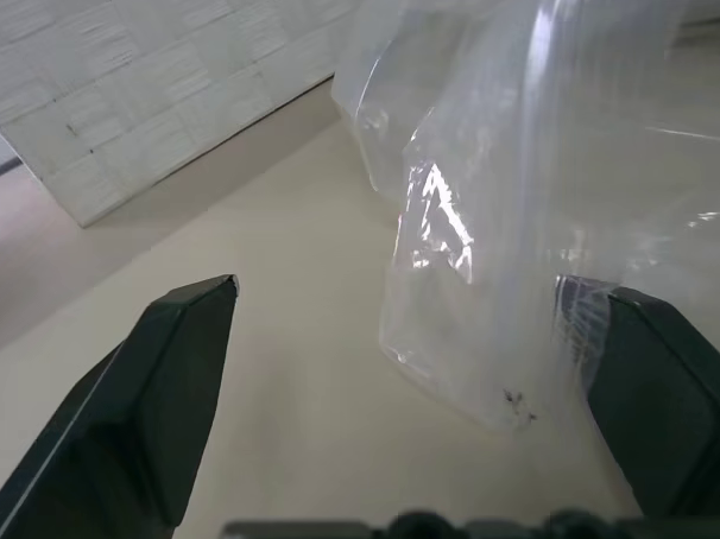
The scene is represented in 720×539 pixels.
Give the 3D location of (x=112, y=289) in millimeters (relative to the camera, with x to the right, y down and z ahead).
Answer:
(-97, 8, 182)

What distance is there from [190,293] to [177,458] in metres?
0.028

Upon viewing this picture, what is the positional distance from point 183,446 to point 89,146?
0.611ft

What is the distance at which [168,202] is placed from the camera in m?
0.222

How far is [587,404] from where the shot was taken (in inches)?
3.46

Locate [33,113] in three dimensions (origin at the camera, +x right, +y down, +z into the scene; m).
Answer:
(-0.134, -0.064, 0.189)

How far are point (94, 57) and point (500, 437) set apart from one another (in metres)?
0.210

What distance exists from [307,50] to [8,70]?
0.137 metres

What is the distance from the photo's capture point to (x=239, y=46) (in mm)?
228

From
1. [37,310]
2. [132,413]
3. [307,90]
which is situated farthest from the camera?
[307,90]

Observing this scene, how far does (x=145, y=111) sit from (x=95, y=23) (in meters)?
0.041

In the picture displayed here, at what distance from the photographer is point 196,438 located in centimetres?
7.7

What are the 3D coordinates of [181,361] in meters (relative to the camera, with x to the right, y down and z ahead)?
(-0.027, 0.014, 0.071)

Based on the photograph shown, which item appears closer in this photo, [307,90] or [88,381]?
[88,381]

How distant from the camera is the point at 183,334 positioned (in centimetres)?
7.2

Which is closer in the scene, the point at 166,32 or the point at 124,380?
the point at 124,380

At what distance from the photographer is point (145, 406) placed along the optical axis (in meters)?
0.061

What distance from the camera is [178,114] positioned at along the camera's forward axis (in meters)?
0.227

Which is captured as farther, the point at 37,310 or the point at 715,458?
the point at 37,310

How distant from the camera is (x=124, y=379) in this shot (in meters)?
0.063

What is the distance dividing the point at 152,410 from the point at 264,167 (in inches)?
6.82

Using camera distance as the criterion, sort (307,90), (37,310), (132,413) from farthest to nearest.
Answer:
(307,90), (37,310), (132,413)

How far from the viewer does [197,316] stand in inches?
3.09
